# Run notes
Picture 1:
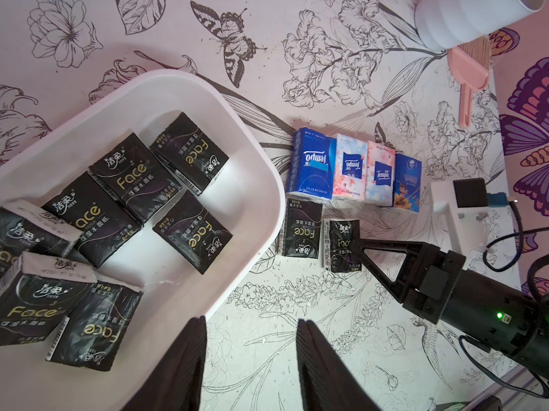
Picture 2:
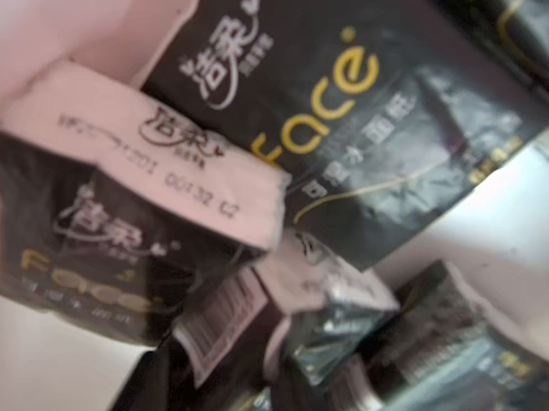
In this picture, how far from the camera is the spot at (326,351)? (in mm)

around 90 mm

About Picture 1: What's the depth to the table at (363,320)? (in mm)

around 335 mm

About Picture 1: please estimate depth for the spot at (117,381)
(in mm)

around 171 mm

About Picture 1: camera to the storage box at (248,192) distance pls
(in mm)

around 252 mm

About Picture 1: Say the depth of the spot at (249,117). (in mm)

around 268 mm

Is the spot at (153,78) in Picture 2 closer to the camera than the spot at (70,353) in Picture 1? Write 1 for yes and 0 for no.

1

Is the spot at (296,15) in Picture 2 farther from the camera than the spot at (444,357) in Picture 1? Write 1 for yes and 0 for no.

0

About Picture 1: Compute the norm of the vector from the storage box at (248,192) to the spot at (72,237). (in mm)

around 157 mm

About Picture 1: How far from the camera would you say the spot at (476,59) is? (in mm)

around 471 mm

